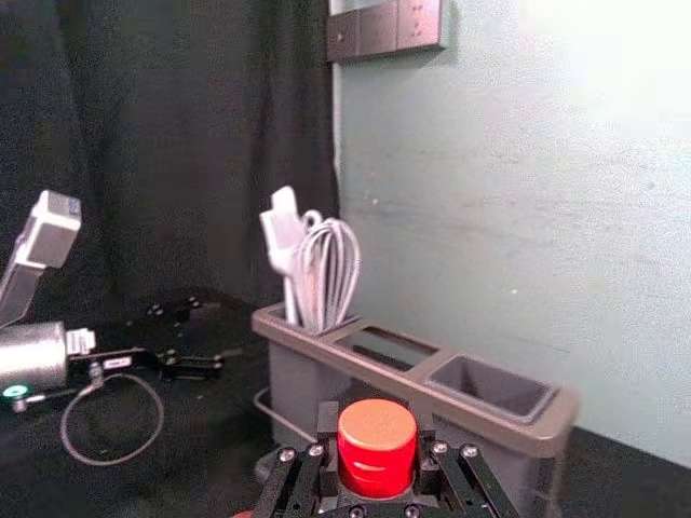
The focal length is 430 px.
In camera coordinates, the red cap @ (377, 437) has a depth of 0.133 meters.
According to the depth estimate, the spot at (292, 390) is 0.343 meters from the camera.
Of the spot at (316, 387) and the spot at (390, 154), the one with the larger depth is the spot at (390, 154).
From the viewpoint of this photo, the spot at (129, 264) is 0.808 meters away.
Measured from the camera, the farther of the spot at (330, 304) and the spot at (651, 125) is the spot at (651, 125).
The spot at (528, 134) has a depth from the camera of 0.705 meters.
